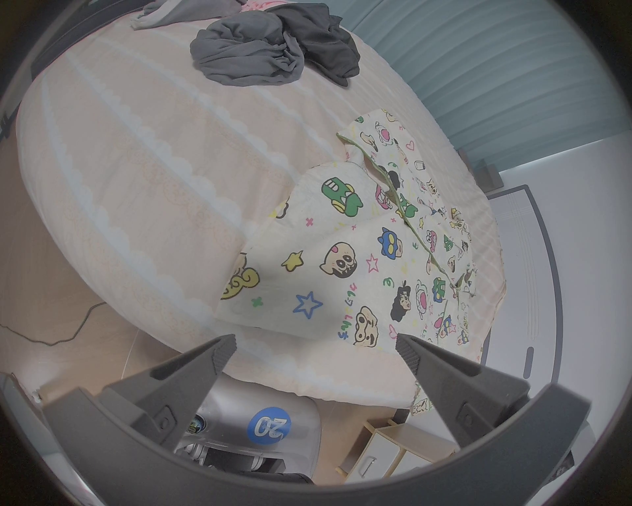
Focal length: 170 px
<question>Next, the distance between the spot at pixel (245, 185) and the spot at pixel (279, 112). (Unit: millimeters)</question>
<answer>123 mm</answer>
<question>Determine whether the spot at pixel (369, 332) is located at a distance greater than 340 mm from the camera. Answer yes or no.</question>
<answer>no</answer>
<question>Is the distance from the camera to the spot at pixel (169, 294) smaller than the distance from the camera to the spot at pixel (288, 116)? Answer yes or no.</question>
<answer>yes</answer>
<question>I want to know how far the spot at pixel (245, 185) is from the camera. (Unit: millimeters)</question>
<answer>141 mm</answer>
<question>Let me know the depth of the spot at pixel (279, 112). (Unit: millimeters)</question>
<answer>175 mm</answer>
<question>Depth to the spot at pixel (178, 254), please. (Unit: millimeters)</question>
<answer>107 mm</answer>
